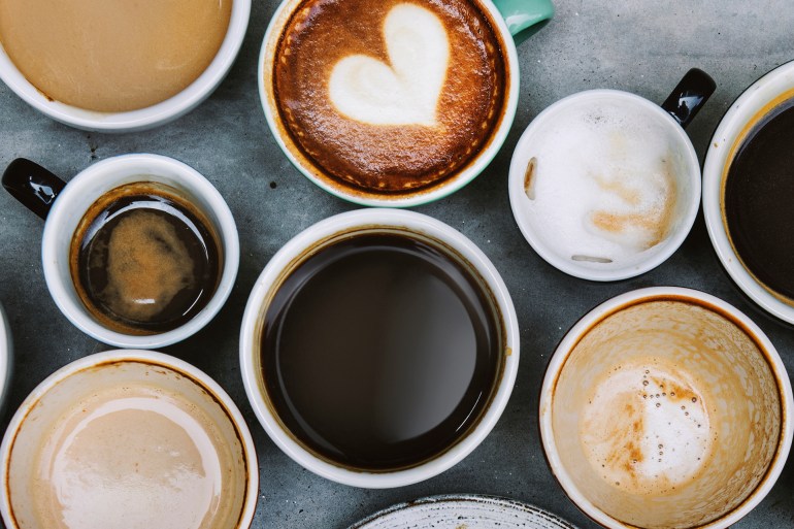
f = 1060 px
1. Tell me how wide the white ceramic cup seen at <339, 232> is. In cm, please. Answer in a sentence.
A gripper closing on the white ceramic cup seen at <339, 232> needs an opening of about 8.9 cm.
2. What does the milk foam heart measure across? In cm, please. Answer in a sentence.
Measured across, the milk foam heart comes to 4.5 cm.
